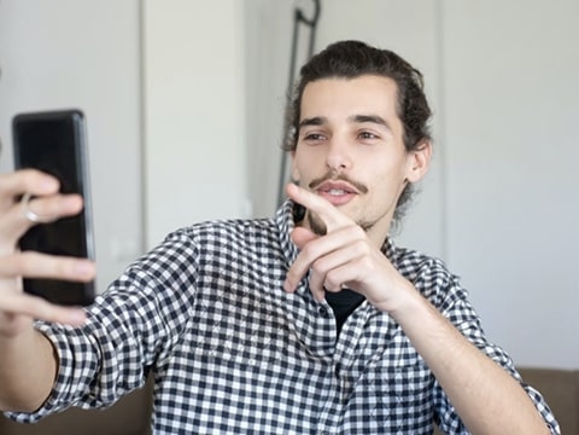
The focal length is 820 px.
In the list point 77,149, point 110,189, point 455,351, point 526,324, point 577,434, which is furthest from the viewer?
point 526,324

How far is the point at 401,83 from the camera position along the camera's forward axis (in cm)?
131

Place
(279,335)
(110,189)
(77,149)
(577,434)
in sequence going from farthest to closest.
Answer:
(110,189)
(577,434)
(279,335)
(77,149)

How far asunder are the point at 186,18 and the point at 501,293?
1312 millimetres

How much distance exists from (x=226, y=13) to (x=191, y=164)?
45 cm

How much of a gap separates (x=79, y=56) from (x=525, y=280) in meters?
1.54

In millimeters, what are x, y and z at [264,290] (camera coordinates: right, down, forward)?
(-34, 101, 1140)

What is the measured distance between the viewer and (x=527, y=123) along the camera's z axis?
265 centimetres

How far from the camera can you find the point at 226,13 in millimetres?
2336

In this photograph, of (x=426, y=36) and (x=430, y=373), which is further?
(x=426, y=36)

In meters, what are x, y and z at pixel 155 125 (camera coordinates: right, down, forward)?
(-0.36, -0.25, 2.20)

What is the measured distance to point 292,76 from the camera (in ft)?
9.19

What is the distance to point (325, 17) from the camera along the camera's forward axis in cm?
293

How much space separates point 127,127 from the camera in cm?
215

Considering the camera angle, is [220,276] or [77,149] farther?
[220,276]

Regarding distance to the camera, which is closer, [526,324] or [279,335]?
[279,335]

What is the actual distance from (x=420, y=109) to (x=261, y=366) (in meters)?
0.52

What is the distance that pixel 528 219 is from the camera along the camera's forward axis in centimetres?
265

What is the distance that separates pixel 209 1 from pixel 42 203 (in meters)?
1.85

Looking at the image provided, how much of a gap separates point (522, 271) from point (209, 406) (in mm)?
1806

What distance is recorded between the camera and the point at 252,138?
105 inches

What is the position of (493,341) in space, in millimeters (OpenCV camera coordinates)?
(661, 400, 2689)

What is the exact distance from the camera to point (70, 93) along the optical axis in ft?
6.29
